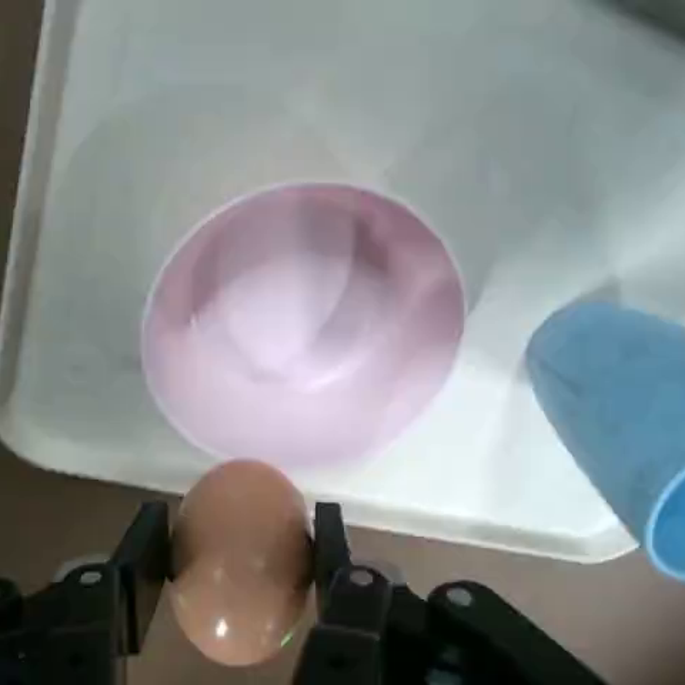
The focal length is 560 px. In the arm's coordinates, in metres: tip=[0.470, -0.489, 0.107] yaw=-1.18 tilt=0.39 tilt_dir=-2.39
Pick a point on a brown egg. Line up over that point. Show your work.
Brown egg: pixel (237, 552)
Going straight down, the gripper lands at: (242, 529)
Error right in the image ≈ -0.003 m
Error up in the image ≈ 0.009 m (measured parallel to the ground, though from here the point appears below the landing spot)
Image right, in the arm's axes = (cos(yaw), sin(yaw)) = (cos(-1.18), sin(-1.18)) = (0.381, -0.925)
Image up, in the arm's axes = (-sin(yaw), cos(yaw)) = (0.925, 0.381)
Move = error right × image right + error up × image up = -0.003 × (0.381, -0.925) + 0.009 × (0.925, 0.381) = (0.007, 0.006) m
Goal = tip + move = (0.470, -0.489) + (0.007, 0.006) = (0.477, -0.483) m
Distance to move = √(0.007² + 0.006²) = 0.009 m
Lined up before moving (within 0.02 m)? 0.009 < 0.02, so yes
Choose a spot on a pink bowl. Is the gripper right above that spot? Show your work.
Pink bowl: pixel (304, 321)
Going straight down, the gripper lands at: (242, 529)
Error right in the image ≈ 0.036 m
Error up in the image ≈ 0.014 m
Image right, in the arm's axes = (cos(yaw), sin(yaw)) = (cos(-1.18), sin(-1.18)) = (0.381, -0.925)
Image up, in the arm's axes = (-sin(yaw), cos(yaw)) = (0.925, 0.381)
Move = error right × image right + error up × image up = 0.036 × (0.381, -0.925) + 0.014 × (0.925, 0.381) = (0.027, -0.028) m
Goal = tip + move = (0.470, -0.489) + (0.027, -0.028) = (0.497, -0.517) m
Distance to move = √(0.027² + (-0.028)²) = 0.039 m
Lined up (within 0.02 m)? 0.039 ≥ 0.02, so no
